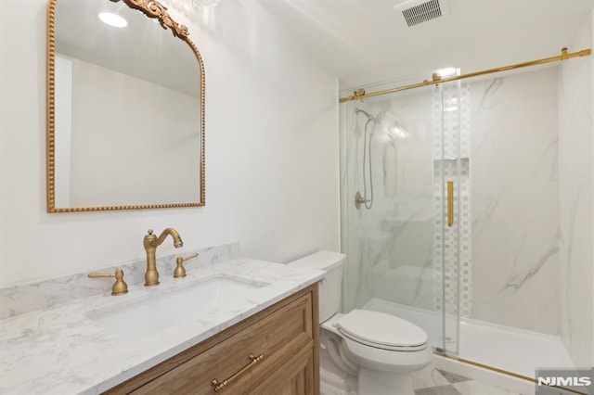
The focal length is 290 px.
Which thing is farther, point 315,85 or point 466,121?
point 466,121

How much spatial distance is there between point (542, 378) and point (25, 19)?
2.94m

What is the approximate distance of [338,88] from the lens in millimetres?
2490

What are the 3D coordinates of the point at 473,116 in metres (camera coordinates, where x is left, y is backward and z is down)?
(-1.56, -2.53, -0.72)

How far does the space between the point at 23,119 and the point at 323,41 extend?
66.3 inches

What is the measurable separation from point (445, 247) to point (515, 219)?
2.09 ft

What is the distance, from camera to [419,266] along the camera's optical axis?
7.17 feet

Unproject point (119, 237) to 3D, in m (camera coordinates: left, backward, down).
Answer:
(0.62, -1.01, 0.14)

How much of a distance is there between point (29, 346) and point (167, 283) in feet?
1.41

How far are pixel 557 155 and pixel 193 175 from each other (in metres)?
2.71

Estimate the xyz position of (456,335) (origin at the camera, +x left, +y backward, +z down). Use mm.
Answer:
(-1138, -2049, 985)

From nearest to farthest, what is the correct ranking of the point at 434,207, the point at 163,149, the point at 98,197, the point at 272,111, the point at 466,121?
the point at 98,197, the point at 163,149, the point at 272,111, the point at 434,207, the point at 466,121

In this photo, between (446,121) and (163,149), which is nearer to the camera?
(163,149)

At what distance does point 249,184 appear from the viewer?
1.54 metres

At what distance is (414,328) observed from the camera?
61.8 inches

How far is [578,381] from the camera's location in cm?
171

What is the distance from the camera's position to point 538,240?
7.63 feet

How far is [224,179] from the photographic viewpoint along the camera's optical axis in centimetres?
140

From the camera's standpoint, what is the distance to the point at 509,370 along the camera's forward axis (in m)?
1.83

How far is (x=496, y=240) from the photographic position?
2.47 metres

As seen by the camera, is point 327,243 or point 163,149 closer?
point 163,149

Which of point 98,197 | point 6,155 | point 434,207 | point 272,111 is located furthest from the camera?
point 434,207

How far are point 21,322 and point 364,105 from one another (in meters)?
2.31
